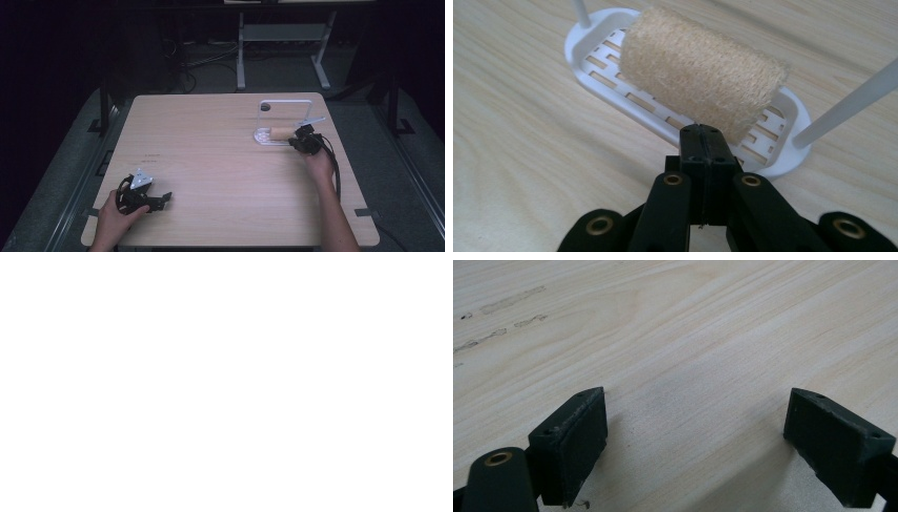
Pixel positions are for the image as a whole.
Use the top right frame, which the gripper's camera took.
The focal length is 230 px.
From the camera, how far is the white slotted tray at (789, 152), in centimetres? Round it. 12 cm
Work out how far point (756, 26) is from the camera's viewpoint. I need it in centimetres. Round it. 19 cm
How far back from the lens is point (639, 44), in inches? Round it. 5 in
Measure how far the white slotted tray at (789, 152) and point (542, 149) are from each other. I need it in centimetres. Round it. 14 cm
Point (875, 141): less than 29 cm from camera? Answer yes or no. yes
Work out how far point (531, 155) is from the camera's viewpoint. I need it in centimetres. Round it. 13 cm
